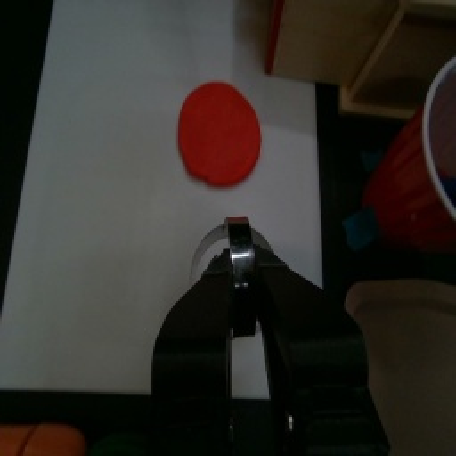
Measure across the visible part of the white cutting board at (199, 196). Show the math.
Actual span ≈ 27.6 cm
Opposite edges: (22, 196), (317, 196)
Span in pixels = 317 − 22 = 295 px
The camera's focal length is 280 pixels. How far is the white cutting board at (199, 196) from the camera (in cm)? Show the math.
Depth = focal length × actual span ÷ span in pixels = 280 × 27.6 ÷ 295 = 26.2 cm
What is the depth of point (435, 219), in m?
0.18
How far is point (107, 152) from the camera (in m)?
0.27
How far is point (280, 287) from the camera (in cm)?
9.8
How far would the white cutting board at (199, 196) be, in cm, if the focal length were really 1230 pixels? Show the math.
Depth = focal length × actual span ÷ span in pixels = 1230 × 27.6 ÷ 295 = 115.1 cm
